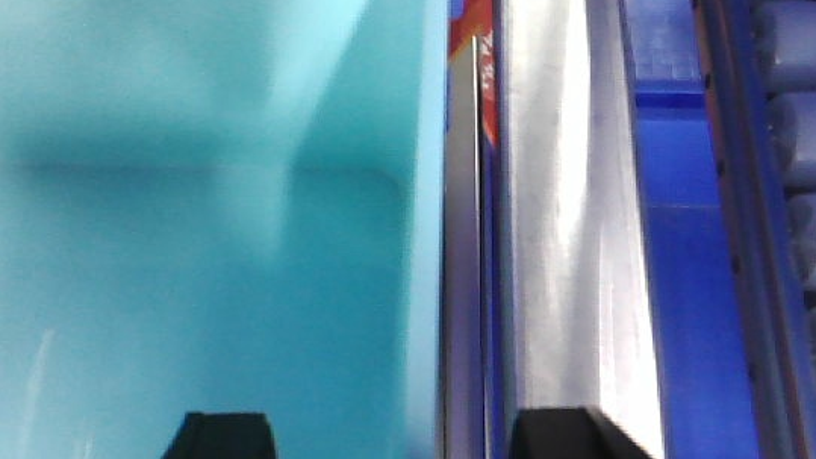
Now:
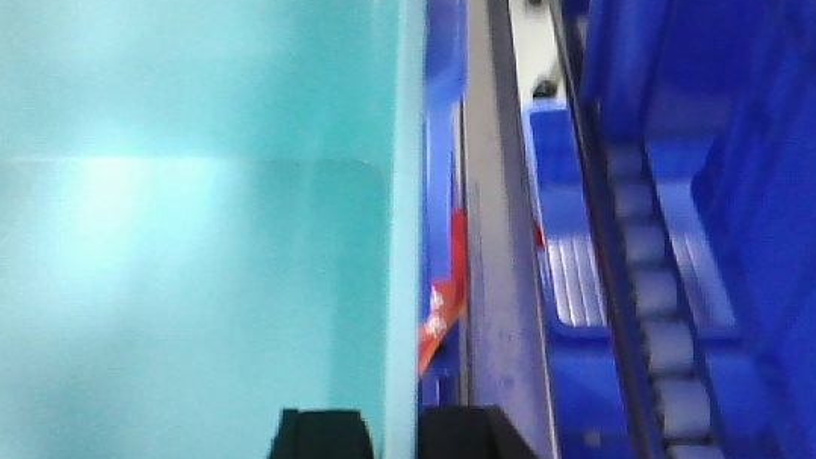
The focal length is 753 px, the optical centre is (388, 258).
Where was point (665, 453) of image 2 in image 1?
[811, 319]
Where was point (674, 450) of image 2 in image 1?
out of view
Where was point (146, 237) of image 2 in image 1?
out of view
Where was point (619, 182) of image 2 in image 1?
out of view
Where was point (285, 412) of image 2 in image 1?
on the gripper
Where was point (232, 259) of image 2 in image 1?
out of view
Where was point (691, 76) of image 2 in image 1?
out of view
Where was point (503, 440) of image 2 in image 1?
on the gripper
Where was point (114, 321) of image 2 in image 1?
out of view
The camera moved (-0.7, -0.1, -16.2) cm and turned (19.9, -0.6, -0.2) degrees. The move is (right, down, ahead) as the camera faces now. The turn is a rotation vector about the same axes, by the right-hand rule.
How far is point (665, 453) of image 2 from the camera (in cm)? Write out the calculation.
In image 1: (811, 319)
Lens distortion: small
Without the rotation = (811, 319) rotated by (-19.9, 0.6, 0.2) degrees = (862, 605)
Parallax in x = 862 − 665 = 197 px
Pixels from centre = 862 − 388 = 474 px
Depth = (focal length × move right − pixels from centre × move ahead) / parallax = (753 × (-0.7) − 474 × (-16.2)) / 197 = (-527.1 − (-7678.8)) / 197 = 7151.7 / 197 = 36.3 cm
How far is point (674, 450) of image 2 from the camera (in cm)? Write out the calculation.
In image 1: out of view, so can't triangulate
Depth ≈ 35.9 cm
